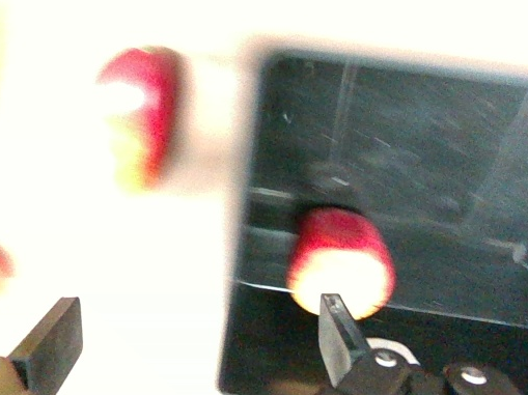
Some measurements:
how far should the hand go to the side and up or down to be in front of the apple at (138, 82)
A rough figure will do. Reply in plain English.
The lateral and vertical move bringing the gripper in line with the apple at (138, 82) is 4 cm left and 10 cm up.
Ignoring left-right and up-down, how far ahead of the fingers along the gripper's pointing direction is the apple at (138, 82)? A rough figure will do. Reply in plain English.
To be level with the apple at (138, 82), the gripper must still advance 8 cm.
